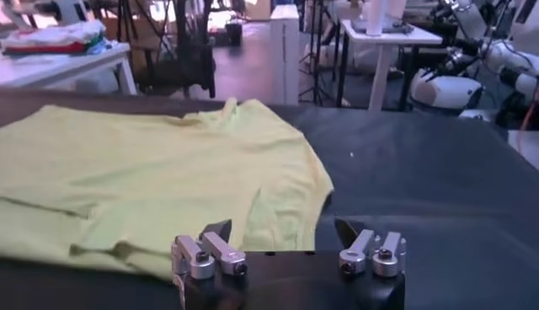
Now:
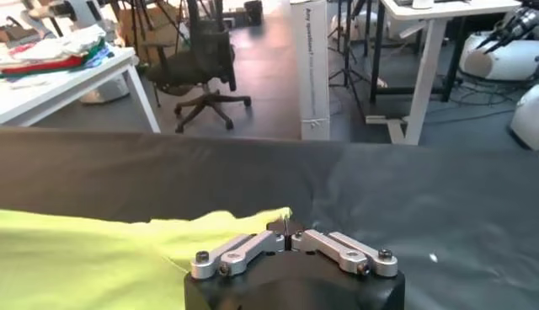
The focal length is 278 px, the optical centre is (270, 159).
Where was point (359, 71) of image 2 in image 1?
[327, 91]
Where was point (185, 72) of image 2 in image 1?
[169, 76]
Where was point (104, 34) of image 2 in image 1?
[104, 28]
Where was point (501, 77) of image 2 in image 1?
[443, 105]
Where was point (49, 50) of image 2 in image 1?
[53, 36]
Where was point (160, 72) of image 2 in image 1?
[145, 73]
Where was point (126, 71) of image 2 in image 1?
[120, 63]
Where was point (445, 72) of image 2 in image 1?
[398, 96]
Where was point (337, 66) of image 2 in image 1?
[307, 86]
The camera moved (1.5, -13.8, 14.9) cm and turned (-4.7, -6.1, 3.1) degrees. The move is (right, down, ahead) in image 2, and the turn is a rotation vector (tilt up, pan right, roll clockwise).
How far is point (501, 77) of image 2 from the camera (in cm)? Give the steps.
Match in image 1: (443, 105)
Lens distortion: small
Without the rotation = (443, 105) rotated by (4.7, 6.1, -3.1) degrees = (487, 64)
Shift in x = 487 - 501 = -14 px
Pixels from centre = 487 - 270 = 217 px
Depth = (focal length * move right - pixels from centre * move ahead) / shift = (278 * 1.5 - 217 * 14.9) / (-14) = (417 - 3233.3) / (-14) = -2816.3 / (-14) = 201.2 cm
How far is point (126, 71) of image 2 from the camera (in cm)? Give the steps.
Match in image 1: (120, 63)
Lens distortion: small
Without the rotation = (120, 63) rotated by (4.7, 6.1, -3.1) degrees = (147, 50)
Shift in x = 147 - 126 = 21 px
Pixels from centre = 147 - 270 = -123 px
Depth = (focal length * move right - pixels from centre * move ahead) / shift = (278 * 1.5 - (-123) * 14.9) / 21 = (417 - (-1832.7)) / 21 = 2249.7 / 21 = 107.1 cm
